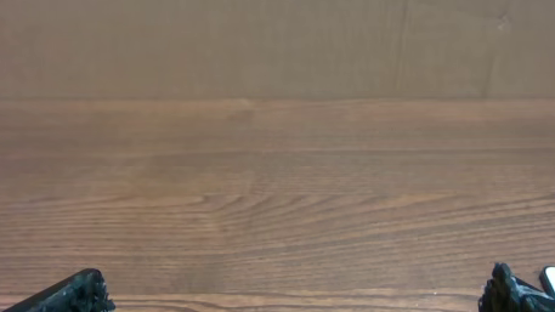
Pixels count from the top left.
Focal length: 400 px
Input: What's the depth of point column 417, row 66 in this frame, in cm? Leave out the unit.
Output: 58.5
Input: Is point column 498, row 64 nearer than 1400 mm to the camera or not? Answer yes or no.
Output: Yes
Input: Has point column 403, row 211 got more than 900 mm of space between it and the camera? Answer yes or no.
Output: No
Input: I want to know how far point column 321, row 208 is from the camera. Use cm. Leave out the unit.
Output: 38.4
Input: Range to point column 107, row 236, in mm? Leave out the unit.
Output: 362
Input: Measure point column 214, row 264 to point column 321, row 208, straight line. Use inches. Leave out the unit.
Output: 4.6
